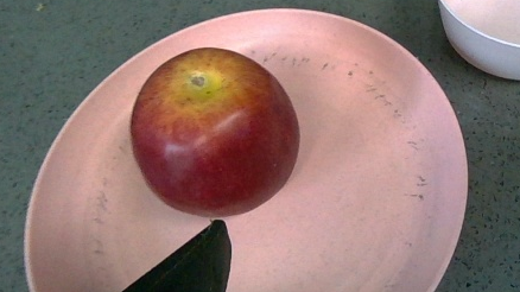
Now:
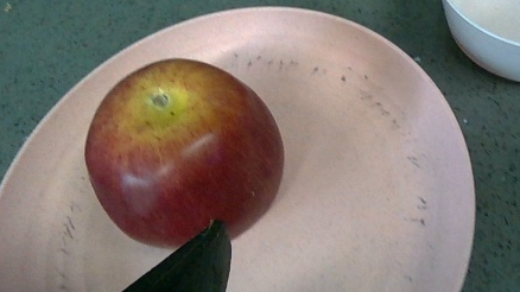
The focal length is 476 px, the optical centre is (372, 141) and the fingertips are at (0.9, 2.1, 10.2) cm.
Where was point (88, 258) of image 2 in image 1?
[120, 227]
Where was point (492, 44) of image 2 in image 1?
[483, 43]
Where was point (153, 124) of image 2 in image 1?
[193, 100]
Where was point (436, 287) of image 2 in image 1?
[433, 252]
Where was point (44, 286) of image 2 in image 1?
[81, 251]
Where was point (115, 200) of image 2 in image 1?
[157, 166]
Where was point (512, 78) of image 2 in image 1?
[500, 75]
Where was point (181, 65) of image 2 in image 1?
[214, 52]
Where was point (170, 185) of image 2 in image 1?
[207, 152]
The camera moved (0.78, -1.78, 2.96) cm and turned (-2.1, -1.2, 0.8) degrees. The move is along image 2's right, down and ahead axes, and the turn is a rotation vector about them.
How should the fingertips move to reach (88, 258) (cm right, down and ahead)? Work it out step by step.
Match in image 1: (120, 227)
Lens distortion: small
With the camera's turn undone = (120, 227) rotated by (2.1, 1.2, -0.8) degrees = (135, 212)
Shift in x = 135 − 88 = 47 px
Pixels from centre = 135 − 372 = -237 px
Depth = (focal length × move right − pixels from centre × move ahead) ÷ shift = (476 × 0.78 − (-237) × 2.96) ÷ 47 = (371.28 − (-701.52)) ÷ 47 = 1072.8 ÷ 47 = 22.8 cm
Right of the camera ≈ -13.8 cm
Down from the camera ≈ 5.7 cm
Offset = (right, down, depth) − fingertips = (-13.8, 5.7, 22.8) − (0.9, 2.1, 10.2) = (-14.7, 3.6, 12.6) cm
Would the fingertips close on that exact spot? no
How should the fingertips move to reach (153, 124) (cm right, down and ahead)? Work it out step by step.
Match in image 1: (193, 100)
Lens distortion: small
With the camera's turn undone = (193, 100) rotated by (2.1, 1.2, -0.8) degrees = (203, 85)
Shift in x = 203 − 153 = 50 px
Pixels from centre = 203 − 372 = -169 px
Depth = (focal length × move right − pixels from centre × move ahead) ÷ shift = (476 × 0.78 − (-169) × 2.96) ÷ 50 = (371.28 − (-500.24)) ÷ 50 = 871.52 ÷ 50 = 17.4 cm
Right of the camera = (x − centre x) × depth ÷ focal length = (153 − 372) × 17.4 ÷ 476 = -8.0 cm
Down from the camera = (y − centre y) × depth ÷ focal length = (124 − 141) × 17.4 ÷ 476 = -0.6 cm
Offset = (right, down, depth) − fingertips = (-8.0, -0.6, 17.4) − (0.9, 2.1, 10.2) = (-8.9, -2.7, 7.2) cm
Would the fingertips close on that exact spot? no
